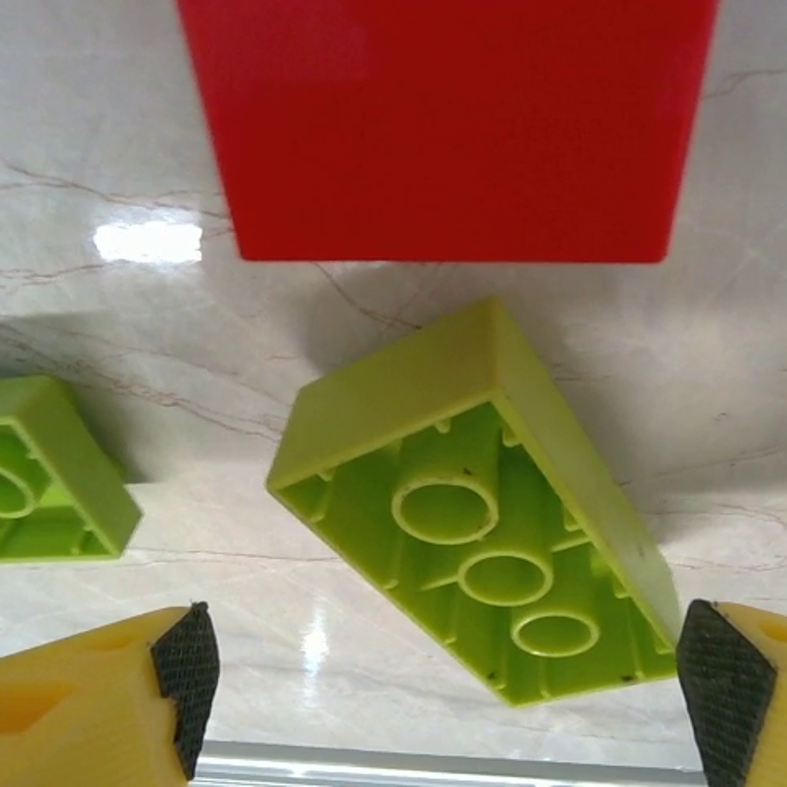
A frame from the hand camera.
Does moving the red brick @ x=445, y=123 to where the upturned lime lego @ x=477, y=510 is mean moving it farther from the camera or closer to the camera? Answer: farther
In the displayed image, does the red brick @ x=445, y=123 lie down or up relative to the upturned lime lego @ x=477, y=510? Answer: up
